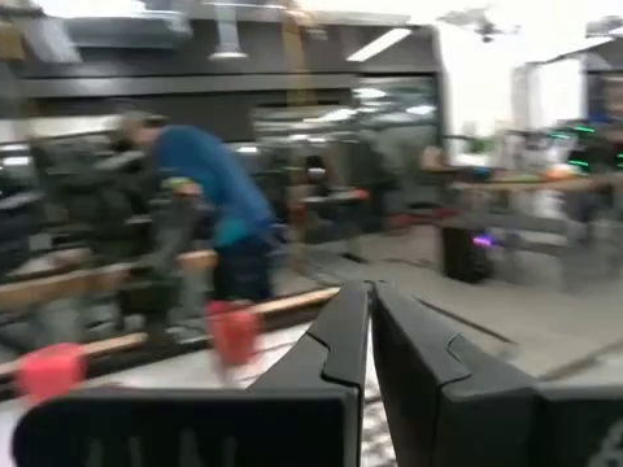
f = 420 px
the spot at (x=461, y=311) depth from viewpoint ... 2.54 m
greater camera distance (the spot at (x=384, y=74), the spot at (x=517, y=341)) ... The spot at (x=384, y=74)
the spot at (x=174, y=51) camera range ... 3.64 m
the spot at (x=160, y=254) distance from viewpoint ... 0.70 m
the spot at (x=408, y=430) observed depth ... 0.07 m
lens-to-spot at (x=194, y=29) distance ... 3.69 m
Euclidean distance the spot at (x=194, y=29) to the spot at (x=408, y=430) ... 4.18 m
